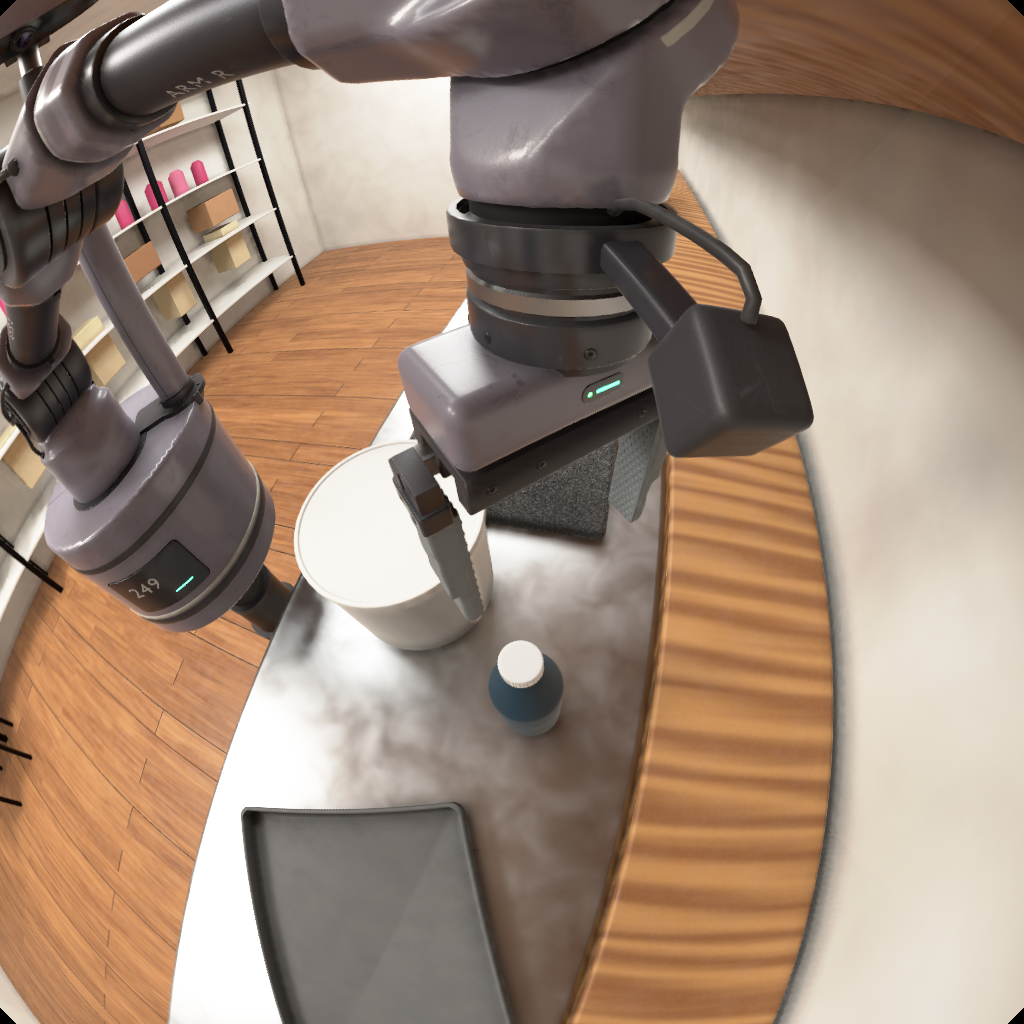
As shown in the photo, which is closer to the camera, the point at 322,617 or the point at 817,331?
the point at 322,617

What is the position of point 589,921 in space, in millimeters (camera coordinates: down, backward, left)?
(457, -319, -86)

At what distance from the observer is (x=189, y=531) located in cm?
45.7

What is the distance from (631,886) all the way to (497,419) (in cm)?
49.6

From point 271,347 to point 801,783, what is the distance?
12.446ft

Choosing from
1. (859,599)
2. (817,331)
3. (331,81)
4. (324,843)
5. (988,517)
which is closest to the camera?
(988,517)

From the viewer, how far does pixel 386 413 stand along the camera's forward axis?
2229 mm

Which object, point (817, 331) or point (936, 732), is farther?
point (817, 331)

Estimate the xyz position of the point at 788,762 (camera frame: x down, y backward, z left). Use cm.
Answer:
(30.2, -38.1, -33.3)

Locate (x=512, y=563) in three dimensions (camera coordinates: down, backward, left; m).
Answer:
(0.072, -0.600, -0.001)

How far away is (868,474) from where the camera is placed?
1.491 feet

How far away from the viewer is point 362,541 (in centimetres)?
43.7

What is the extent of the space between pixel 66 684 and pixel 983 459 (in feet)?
10.897

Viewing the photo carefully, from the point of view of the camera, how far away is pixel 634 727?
1.492 ft

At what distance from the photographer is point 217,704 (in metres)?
1.340

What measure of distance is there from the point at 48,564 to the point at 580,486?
12.267 feet

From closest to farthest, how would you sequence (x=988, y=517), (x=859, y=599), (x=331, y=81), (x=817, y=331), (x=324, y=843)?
(x=988, y=517)
(x=324, y=843)
(x=859, y=599)
(x=817, y=331)
(x=331, y=81)

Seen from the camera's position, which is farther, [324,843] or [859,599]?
[859,599]

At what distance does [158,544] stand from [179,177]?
3.772 meters

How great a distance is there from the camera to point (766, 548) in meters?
0.553

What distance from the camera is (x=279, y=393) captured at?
2.487 meters

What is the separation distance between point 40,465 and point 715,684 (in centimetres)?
346.0

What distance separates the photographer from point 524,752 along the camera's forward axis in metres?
0.450
